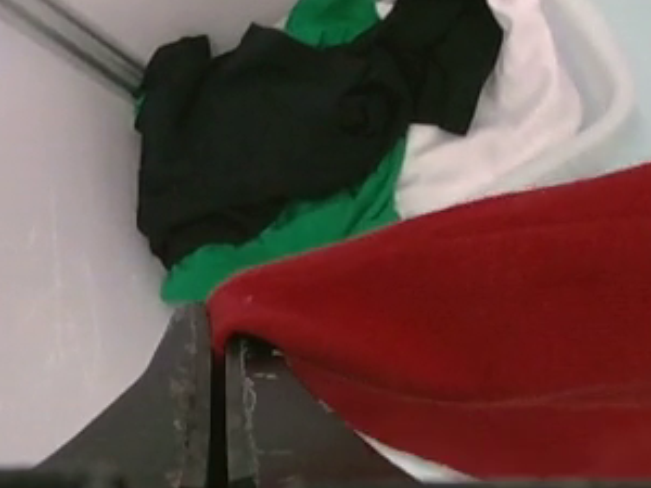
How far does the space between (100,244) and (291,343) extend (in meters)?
0.51

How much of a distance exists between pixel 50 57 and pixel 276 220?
226 mm

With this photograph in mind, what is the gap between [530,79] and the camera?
0.60m

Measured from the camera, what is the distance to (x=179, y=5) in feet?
2.25

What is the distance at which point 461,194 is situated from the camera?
0.63m

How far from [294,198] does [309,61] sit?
10.8 centimetres

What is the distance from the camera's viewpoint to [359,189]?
25.53 inches

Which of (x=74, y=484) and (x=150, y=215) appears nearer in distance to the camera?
(x=74, y=484)

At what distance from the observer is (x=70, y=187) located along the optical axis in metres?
0.60

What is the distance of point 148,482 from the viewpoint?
7.1 cm

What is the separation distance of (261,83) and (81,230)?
0.602 ft

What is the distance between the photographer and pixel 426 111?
0.64 meters

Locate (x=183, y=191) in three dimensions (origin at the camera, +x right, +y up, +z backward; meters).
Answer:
(-0.112, 0.041, -0.648)

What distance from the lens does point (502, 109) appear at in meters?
0.62

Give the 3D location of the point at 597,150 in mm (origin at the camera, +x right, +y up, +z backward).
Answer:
(183, 64, -589)

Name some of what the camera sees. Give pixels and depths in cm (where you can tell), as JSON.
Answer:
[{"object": "red t-shirt", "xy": [615, 322]}, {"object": "white laundry basket", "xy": [571, 18], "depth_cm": 58.7}]
